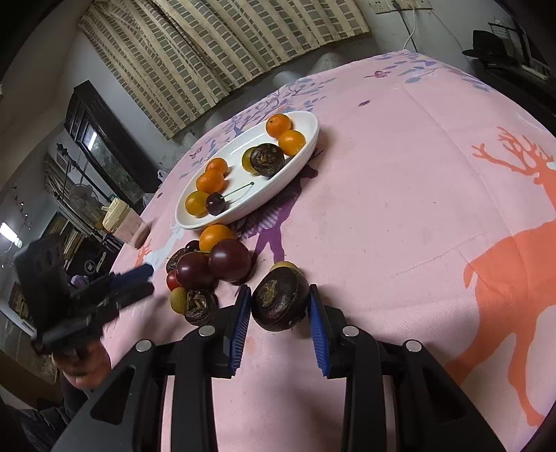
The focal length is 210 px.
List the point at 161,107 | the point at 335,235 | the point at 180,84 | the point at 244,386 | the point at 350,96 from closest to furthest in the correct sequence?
the point at 244,386 < the point at 335,235 < the point at 350,96 < the point at 180,84 < the point at 161,107

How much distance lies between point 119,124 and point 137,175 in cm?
48.9

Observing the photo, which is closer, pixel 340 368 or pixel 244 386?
pixel 340 368

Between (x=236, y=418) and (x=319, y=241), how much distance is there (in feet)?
0.493

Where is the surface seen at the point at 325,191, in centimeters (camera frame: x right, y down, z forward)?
(4.5, -4.4, 20.3)

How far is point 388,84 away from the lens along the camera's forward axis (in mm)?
278

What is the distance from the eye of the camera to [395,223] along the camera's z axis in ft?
0.455

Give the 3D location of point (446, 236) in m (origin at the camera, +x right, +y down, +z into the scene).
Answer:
(0.108, 0.000, 0.107)

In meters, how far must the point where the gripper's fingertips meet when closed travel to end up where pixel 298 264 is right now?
0.045

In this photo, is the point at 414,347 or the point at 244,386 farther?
the point at 244,386

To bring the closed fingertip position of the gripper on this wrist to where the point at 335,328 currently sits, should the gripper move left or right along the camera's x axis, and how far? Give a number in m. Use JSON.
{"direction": "right", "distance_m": 0.023}

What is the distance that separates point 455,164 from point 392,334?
0.485 ft

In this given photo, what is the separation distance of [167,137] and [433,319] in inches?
63.80

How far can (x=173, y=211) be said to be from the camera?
0.428 m

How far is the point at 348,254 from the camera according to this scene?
0.484 feet

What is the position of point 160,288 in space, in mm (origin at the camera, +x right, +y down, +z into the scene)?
(-170, 73, 266)

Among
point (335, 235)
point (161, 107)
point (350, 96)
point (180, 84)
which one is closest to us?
point (335, 235)

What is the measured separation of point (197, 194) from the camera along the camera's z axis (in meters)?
0.289

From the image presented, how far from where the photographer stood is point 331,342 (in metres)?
0.072

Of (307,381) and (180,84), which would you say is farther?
(180,84)

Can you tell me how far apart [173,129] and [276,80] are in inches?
30.12

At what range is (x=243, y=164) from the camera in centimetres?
28.4

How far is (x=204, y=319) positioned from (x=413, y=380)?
0.164m

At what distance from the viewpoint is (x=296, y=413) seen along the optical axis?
0.092 metres

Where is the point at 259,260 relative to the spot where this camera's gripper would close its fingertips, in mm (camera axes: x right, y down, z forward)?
(-20, -15, 68)

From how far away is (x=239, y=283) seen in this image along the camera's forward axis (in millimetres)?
191

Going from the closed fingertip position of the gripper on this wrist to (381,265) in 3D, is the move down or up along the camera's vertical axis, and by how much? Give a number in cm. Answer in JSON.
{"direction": "up", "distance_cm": 1.8}
